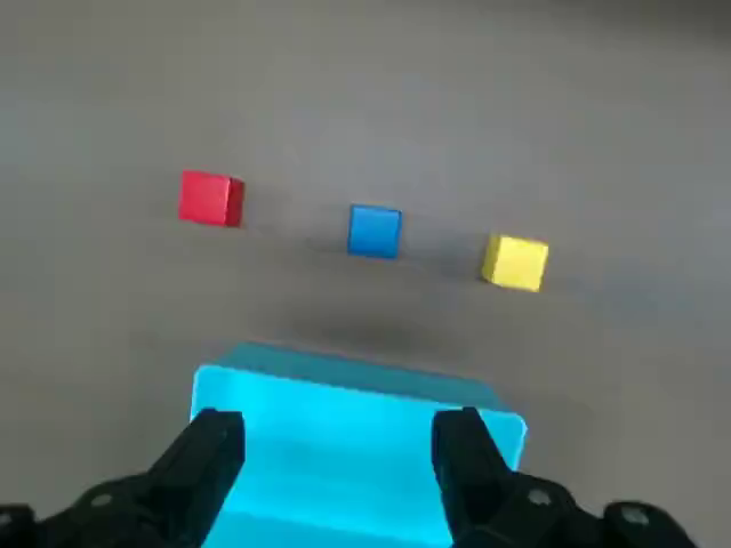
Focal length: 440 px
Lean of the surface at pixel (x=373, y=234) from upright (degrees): 85
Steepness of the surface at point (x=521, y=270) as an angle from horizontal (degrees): 3
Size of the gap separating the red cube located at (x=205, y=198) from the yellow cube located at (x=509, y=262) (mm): 262
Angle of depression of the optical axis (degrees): 83
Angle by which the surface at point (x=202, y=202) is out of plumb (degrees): 83
